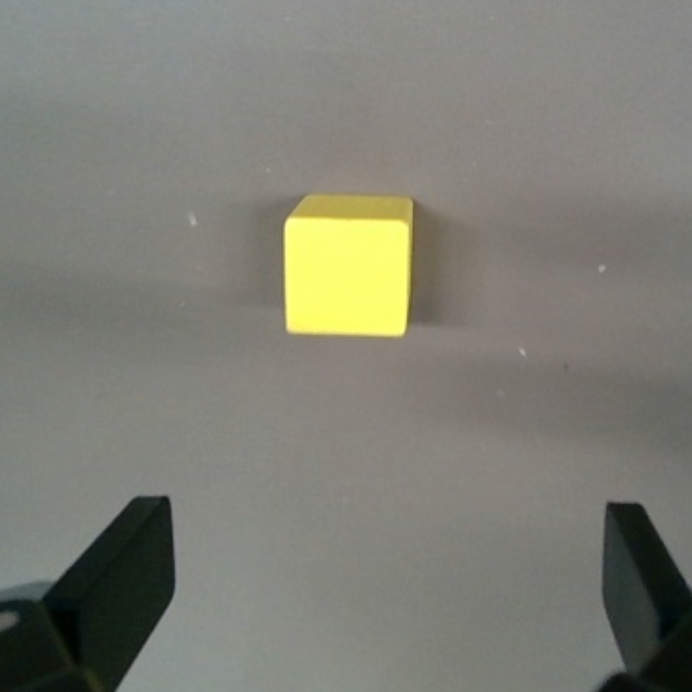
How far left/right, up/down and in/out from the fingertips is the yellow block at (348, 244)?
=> 2.6 centimeters left, 4.7 centimeters up and 13.7 centimeters forward.
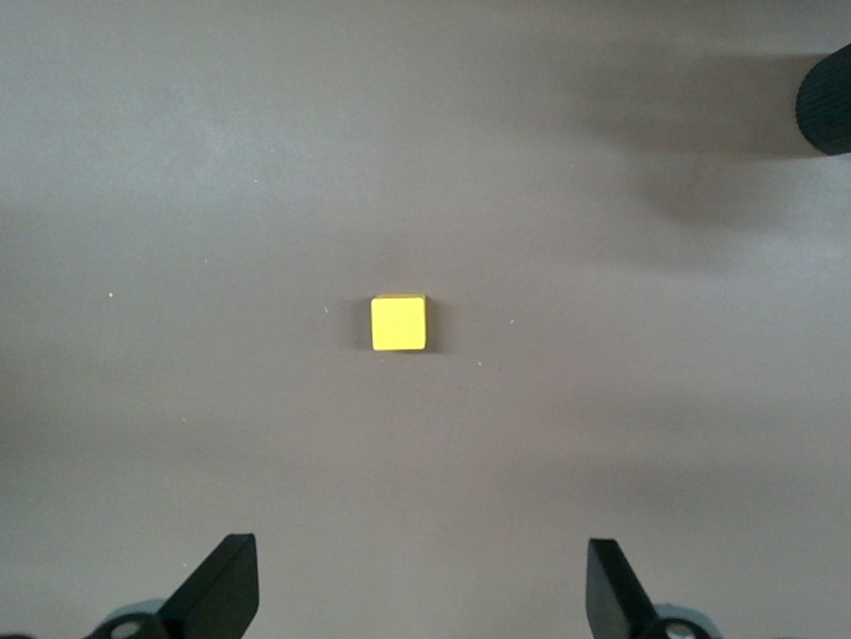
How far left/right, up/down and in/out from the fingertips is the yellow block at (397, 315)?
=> 4.9 centimeters left, 4.7 centimeters up and 37.8 centimeters forward.
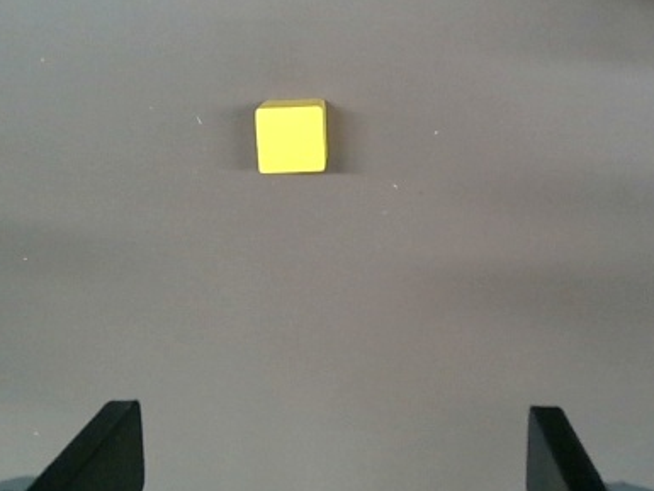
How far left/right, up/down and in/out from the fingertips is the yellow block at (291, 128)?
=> 5.5 centimeters left, 6.2 centimeters up and 33.3 centimeters forward.
